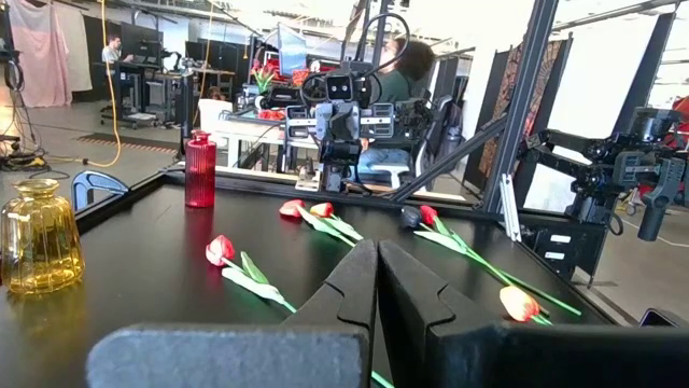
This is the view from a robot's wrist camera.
> Who's farther from the camera here, pixel (445, 203) or pixel (166, 292)?
pixel (445, 203)
> How far from the camera would you say pixel (461, 306) is?
~6.5 cm
> Find the distance between pixel (479, 140) and the camera.
~73.2 cm
> How far is pixel (572, 110) from where the picture was taken?
~273.9 cm
> Estimate the camera's range to pixel (582, 98).
~264.1 cm
